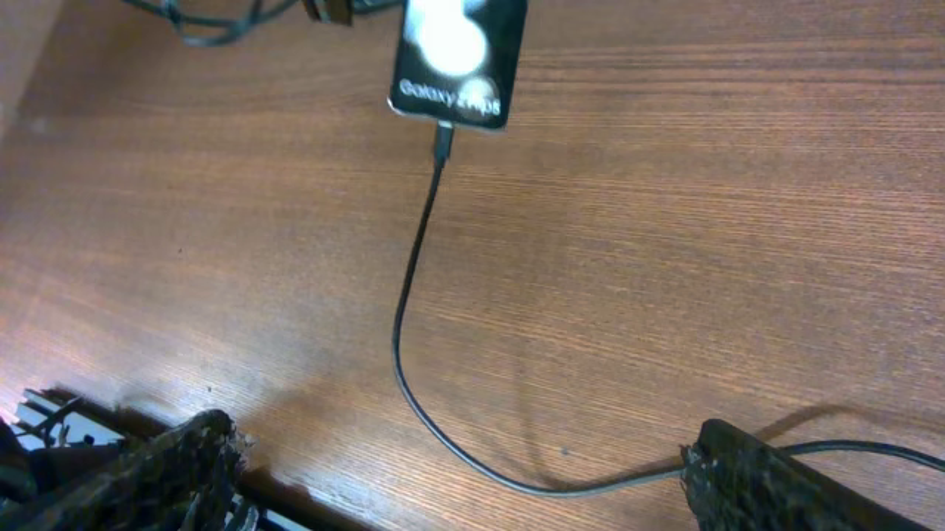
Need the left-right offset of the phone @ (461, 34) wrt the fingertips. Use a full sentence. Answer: The arm's lateral step to align the jaws with the phone @ (461, 34) is 0.5 cm left.
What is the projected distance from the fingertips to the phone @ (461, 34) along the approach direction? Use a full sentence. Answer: The fingertips would draw even with the phone @ (461, 34) after a forward move of 22.6 cm.
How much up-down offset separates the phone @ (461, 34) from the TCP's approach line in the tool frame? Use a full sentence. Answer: Looking through the wrist camera, the vertical separation between the gripper's forward line and the phone @ (461, 34) is 7.7 cm up.
